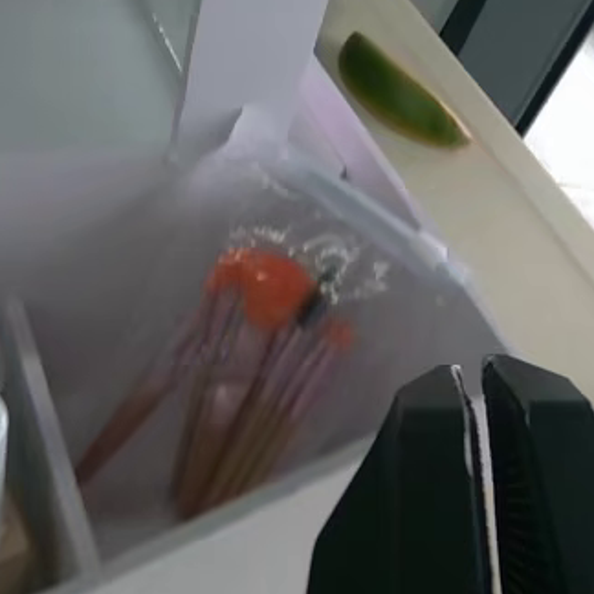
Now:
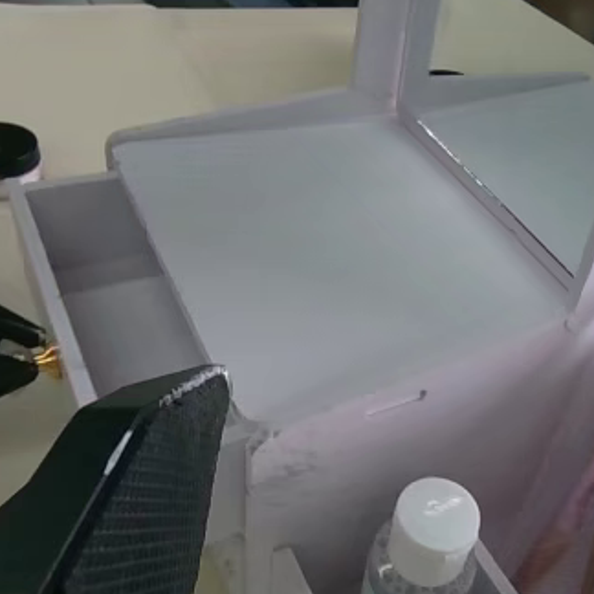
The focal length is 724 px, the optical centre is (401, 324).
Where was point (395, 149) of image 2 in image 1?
out of view
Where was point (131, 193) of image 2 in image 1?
out of view
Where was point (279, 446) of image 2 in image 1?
out of view
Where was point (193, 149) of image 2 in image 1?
out of view
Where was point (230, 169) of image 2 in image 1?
out of view
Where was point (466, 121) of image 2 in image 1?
out of view
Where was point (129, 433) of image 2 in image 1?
on the gripper
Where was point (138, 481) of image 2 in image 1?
on the gripper
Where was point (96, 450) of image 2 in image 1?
on the gripper
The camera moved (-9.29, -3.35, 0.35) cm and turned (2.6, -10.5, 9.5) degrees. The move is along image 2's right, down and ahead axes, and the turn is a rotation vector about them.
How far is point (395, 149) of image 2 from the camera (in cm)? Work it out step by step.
Same point in image 1: out of view, so can't triangulate
Estimated depth ≈ 32.4 cm
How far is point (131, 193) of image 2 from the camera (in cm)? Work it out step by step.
Same point in image 1: out of view, so can't triangulate
Estimated depth ≈ 26.5 cm
